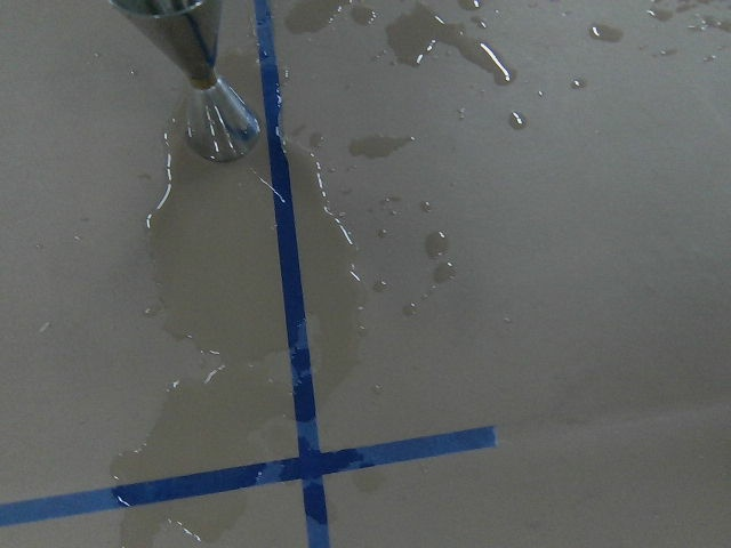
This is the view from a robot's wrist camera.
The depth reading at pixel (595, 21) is 338 millimetres.
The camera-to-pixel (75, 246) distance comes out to 287 millimetres.
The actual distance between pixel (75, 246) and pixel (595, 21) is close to 341 millimetres.
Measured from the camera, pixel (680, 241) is 300 millimetres away.
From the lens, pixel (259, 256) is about 288 millimetres away.
